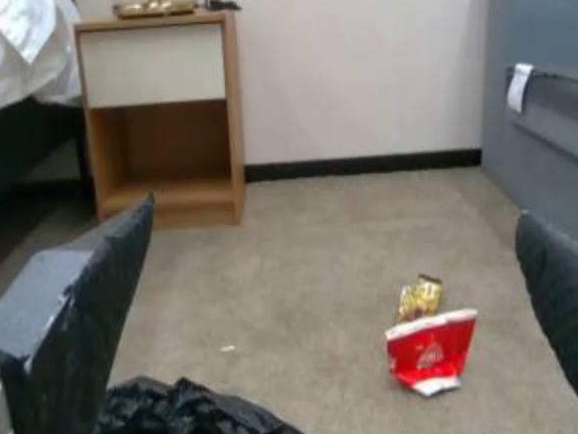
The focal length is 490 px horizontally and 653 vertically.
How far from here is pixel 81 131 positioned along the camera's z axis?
1544 millimetres

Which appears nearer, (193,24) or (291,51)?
(193,24)

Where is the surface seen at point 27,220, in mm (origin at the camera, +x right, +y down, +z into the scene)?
(-805, 9, 1494)

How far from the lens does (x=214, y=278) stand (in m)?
1.152

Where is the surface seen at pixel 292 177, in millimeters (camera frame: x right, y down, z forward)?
(13, -102, 1703)

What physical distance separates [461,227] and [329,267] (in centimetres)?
40.5

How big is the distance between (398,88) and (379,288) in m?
0.745

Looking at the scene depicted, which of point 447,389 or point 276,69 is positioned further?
point 276,69

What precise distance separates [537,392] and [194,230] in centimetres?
91.7

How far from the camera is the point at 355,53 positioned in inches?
63.71

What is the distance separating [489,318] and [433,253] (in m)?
0.251

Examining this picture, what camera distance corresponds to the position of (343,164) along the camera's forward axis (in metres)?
1.703

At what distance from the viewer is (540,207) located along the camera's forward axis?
4.094 feet

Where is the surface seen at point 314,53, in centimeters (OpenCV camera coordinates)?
(8.5, -40.7, 161.8)

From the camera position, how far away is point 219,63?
1290 mm

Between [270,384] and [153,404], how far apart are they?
1.693ft

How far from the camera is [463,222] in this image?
133.6 centimetres

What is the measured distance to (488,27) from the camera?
1581 mm

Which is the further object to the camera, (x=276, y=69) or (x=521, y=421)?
(x=276, y=69)

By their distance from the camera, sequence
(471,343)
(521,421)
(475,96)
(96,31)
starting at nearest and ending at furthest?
(521,421) < (471,343) < (96,31) < (475,96)

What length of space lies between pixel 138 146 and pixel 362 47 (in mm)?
782

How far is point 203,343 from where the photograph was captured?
937mm

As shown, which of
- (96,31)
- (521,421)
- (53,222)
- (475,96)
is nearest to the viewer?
(521,421)
